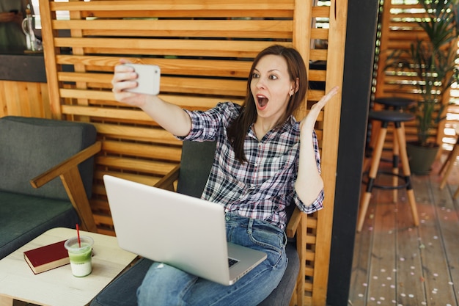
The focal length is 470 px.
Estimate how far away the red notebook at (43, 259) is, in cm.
178.8
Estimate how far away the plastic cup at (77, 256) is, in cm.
170.4
